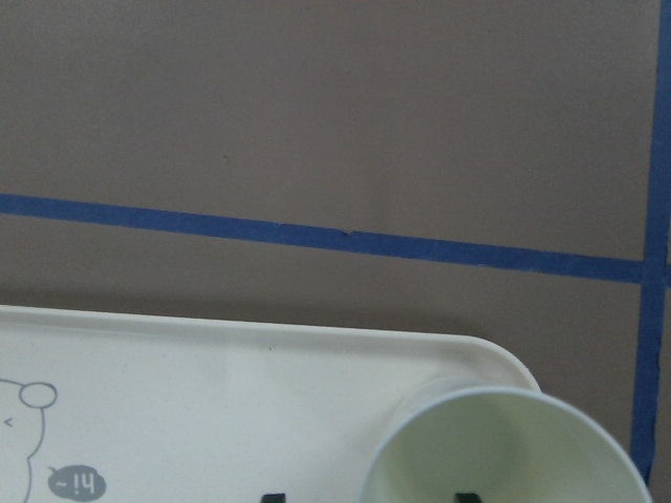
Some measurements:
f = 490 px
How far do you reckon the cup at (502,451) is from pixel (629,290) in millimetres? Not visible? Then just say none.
87 mm

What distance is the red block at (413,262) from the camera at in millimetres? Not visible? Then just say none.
none

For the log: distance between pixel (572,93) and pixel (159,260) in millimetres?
203 mm

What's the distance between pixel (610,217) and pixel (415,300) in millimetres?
91 mm

